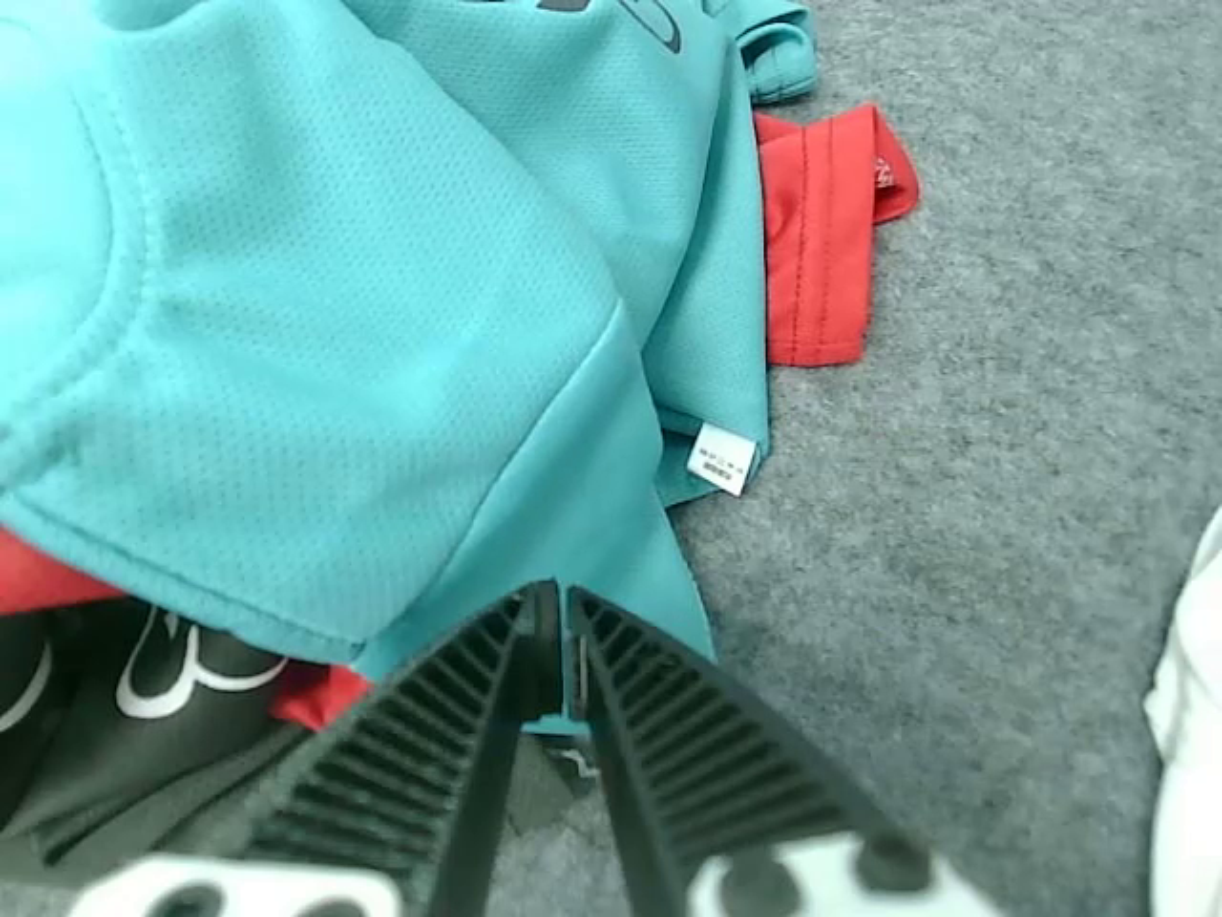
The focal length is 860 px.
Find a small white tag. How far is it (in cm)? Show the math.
Pixel: (722, 459)
Edge pixels: (694, 445), (750, 471)
Apparent span = √((750 - 694)² + (471 - 445)²) = 62 px
Actual span ≈ 1.4 cm
Distance from the camera = focal length · actual span / apparent span = 860 · 1.4 / 62 = 19.4 cm
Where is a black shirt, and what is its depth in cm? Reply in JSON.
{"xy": [115, 707], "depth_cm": 14.0}
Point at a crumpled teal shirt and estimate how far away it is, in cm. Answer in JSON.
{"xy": [344, 289], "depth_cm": 12.0}
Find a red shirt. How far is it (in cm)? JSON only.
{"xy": [823, 230], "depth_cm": 21.0}
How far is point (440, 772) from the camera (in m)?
0.089
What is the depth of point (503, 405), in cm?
12.5
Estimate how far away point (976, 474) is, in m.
0.212
